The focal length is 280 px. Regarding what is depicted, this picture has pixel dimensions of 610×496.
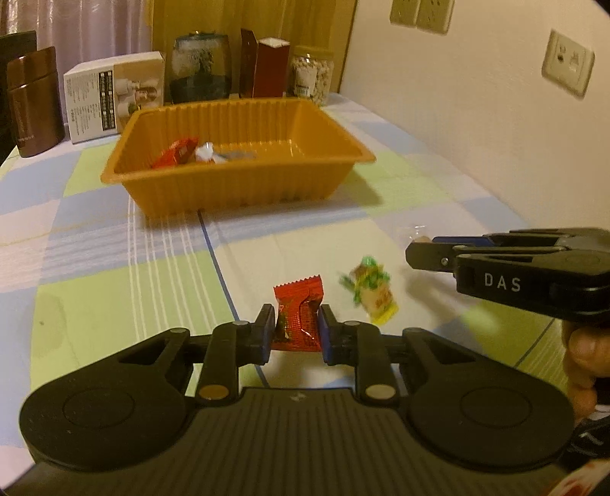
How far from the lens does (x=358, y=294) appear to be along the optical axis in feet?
0.730

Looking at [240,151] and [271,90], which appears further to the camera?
[271,90]

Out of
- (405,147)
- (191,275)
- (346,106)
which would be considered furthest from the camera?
(346,106)

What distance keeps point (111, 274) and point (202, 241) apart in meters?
0.092

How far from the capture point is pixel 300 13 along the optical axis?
1.750 feet

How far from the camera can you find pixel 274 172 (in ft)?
0.878

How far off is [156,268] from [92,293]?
2.49 inches

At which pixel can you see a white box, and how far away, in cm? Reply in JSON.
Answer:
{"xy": [114, 97], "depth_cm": 36.6}

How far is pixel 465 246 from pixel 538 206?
352mm

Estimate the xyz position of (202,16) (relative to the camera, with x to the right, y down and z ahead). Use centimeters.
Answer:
(-20.6, -48.6, 45.0)

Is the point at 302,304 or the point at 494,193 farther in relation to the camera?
the point at 494,193

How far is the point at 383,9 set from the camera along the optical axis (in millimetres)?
498

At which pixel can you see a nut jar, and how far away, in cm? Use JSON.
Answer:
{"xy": [311, 78], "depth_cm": 55.8}

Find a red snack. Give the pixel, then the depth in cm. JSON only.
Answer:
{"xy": [175, 153], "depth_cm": 32.4}

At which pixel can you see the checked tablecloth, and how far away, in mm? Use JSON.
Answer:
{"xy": [95, 275], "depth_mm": 204}

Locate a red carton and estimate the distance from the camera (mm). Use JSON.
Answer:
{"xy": [269, 67], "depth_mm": 488}

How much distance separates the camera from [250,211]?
0.296 metres

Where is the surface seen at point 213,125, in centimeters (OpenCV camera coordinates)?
(-12.3, -17.1, 38.3)

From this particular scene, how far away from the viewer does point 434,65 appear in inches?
17.81

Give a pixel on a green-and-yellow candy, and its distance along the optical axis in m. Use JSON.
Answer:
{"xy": [372, 290], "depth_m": 0.220}

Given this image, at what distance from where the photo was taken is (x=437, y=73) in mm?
455

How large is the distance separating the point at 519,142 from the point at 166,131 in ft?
1.849

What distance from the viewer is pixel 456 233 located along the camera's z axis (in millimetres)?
321
